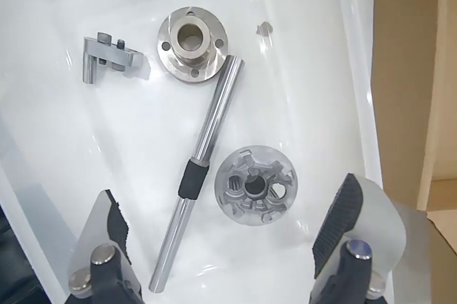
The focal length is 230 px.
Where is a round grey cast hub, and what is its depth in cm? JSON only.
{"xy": [191, 40], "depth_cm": 18.2}
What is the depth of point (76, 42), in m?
0.184
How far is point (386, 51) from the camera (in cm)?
17.7
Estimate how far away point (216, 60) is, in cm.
19.1
